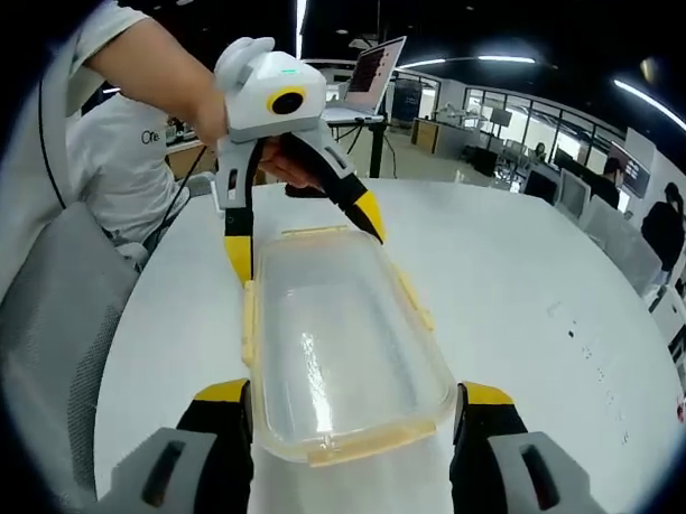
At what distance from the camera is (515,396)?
15.2 centimetres

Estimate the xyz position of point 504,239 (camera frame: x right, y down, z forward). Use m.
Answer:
(0.313, -0.039, 0.381)

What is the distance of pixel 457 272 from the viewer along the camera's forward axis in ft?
0.966

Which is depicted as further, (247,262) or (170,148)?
(170,148)

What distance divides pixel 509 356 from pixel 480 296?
3.58 inches

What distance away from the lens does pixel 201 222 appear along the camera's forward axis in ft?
1.233

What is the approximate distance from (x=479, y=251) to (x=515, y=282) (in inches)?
3.20

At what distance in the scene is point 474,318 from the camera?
0.232 meters

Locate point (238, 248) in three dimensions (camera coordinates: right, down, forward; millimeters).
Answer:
(-79, -7, 165)

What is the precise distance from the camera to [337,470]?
0.384 feet

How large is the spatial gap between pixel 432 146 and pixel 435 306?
4.870m

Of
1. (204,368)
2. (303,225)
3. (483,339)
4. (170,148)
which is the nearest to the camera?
(204,368)

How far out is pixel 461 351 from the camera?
200 millimetres

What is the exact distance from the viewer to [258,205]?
0.425 metres

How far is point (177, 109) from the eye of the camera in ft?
0.542

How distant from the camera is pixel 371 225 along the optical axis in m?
0.211

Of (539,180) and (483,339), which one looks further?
(539,180)

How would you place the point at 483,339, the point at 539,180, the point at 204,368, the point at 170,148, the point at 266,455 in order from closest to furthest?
1. the point at 266,455
2. the point at 204,368
3. the point at 483,339
4. the point at 170,148
5. the point at 539,180

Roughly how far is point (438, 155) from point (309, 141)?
4.940 m

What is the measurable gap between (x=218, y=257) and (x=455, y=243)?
1.182ft

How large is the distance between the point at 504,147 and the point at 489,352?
18.136 feet

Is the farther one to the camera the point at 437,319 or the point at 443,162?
the point at 443,162

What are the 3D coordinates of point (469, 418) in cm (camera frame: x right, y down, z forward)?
(4.7, 6.0, 6.4)
